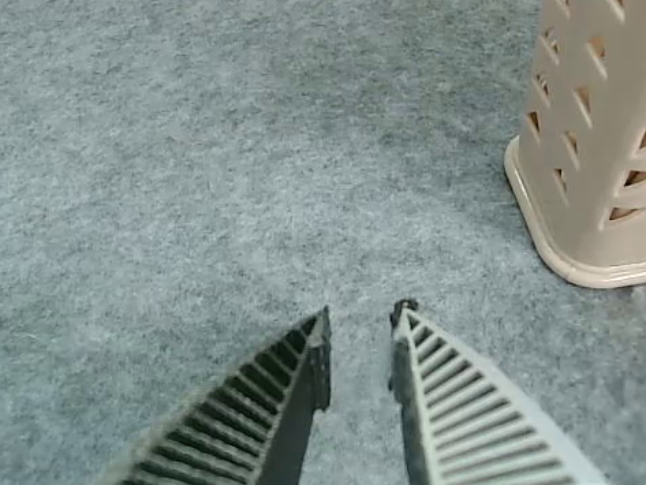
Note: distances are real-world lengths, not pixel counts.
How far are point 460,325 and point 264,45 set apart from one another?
0.171m

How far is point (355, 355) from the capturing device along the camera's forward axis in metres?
0.191

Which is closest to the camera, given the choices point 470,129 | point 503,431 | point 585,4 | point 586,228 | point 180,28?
point 503,431

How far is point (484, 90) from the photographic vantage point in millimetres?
257

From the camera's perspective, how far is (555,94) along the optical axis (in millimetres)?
179

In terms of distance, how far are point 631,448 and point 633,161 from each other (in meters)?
0.077

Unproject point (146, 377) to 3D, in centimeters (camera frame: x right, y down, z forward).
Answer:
(-5.5, 4.2, 19.5)

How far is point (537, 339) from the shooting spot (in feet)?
0.616

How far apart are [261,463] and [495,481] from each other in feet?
0.106

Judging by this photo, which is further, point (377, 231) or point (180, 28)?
point (180, 28)

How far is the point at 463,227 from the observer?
0.216 meters

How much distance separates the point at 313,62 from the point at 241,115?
4.5 cm

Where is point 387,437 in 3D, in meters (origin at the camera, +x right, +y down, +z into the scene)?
(0.018, 0.055, 0.175)

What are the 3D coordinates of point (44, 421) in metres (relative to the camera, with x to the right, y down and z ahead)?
(-0.083, 0.054, 0.190)

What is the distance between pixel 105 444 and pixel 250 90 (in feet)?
0.518

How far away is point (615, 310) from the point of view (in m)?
0.190

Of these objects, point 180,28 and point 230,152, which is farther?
point 180,28

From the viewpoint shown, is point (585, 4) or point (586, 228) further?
point (586, 228)

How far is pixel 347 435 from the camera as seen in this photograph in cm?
17.7

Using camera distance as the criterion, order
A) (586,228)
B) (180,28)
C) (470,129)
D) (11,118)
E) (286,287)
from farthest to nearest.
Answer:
(180,28) > (11,118) > (470,129) > (286,287) > (586,228)

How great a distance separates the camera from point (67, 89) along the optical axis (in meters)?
0.287

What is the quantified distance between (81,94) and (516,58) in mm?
196

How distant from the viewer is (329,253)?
0.708 feet
